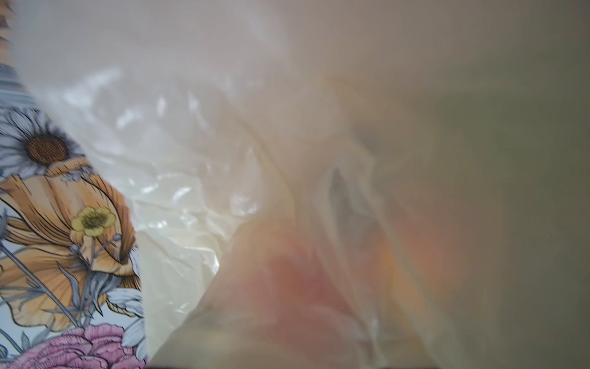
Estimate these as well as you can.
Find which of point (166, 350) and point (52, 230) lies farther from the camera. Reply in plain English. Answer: As for point (166, 350) and point (52, 230), the farther away is point (52, 230).
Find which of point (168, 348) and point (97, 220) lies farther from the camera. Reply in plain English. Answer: As for point (168, 348) and point (97, 220), the farther away is point (97, 220).
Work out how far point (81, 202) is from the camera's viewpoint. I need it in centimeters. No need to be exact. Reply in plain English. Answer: The estimated depth of point (81, 202) from the camera is 41 cm.
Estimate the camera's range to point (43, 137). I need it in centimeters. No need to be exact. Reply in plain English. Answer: Point (43, 137) is at a depth of 38 cm.
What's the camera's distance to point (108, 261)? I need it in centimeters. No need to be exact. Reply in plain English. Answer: Measured from the camera, point (108, 261) is 44 cm away.
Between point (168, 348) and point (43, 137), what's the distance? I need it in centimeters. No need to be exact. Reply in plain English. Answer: Between point (168, 348) and point (43, 137), the distance is 54 cm.
